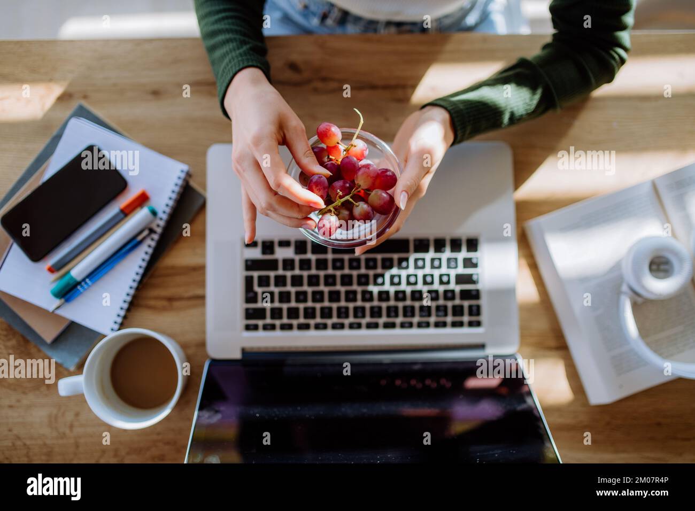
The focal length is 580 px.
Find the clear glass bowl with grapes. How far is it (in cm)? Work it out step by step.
Location: (352, 187)
Endpoints: (349, 128), (353, 247)
Size in pixels = √((353 − 349)² + (247 − 128)²) = 119 px
Physical size ≈ 11.0 cm
Depth = focal length × physical size ÷ size in pixels = 580 × 11.0 ÷ 119 = 53.6 cm
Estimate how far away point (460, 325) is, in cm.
67.6
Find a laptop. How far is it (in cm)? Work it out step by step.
Location: (365, 325)
Endpoints: (206, 364), (515, 286)
Size in pixels = √((515 − 206)² + (364 − 286)²) = 319 px
Physical size ≈ 36.8 cm
Depth = focal length × physical size ÷ size in pixels = 580 × 36.8 ÷ 319 = 66.9 cm
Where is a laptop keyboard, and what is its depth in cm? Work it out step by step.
Location: (363, 285)
Endpoints: (244, 287), (477, 283)
Size in pixels = √((477 − 244)² + (287 − 283)²) = 233 px
Physical size ≈ 27.0 cm
Depth = focal length × physical size ÷ size in pixels = 580 × 27.0 ÷ 233 = 67.2 cm
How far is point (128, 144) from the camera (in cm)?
70.1
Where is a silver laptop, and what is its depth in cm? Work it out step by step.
Location: (375, 284)
Endpoints: (206, 289), (514, 253)
Size in pixels = √((514 − 206)² + (289 − 253)²) = 310 px
Physical size ≈ 36.0 cm
Depth = focal length × physical size ÷ size in pixels = 580 × 36.0 ÷ 310 = 67.4 cm
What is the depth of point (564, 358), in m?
0.69
